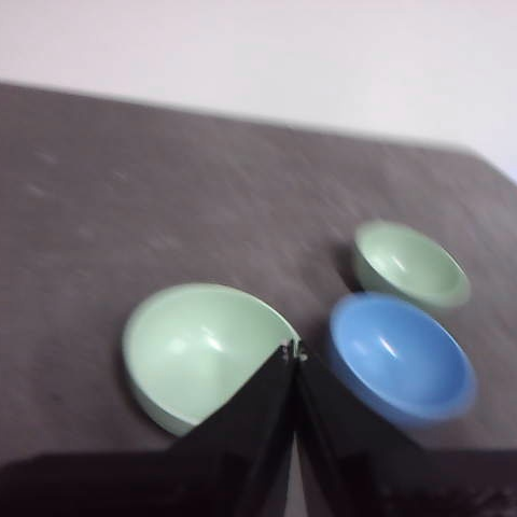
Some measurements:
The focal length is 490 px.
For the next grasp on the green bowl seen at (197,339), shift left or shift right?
Left.

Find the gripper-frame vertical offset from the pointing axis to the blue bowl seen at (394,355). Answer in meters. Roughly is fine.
Down 0.20 meters.

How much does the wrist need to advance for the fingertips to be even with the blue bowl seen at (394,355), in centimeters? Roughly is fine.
32 centimeters.

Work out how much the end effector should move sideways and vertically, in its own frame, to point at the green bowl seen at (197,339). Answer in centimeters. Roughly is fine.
Left 8 centimeters, down 14 centimeters.

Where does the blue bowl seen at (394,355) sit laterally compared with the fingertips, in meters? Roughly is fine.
Right 0.10 meters.

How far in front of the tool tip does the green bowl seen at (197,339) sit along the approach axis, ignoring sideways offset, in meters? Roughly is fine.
0.25 meters.

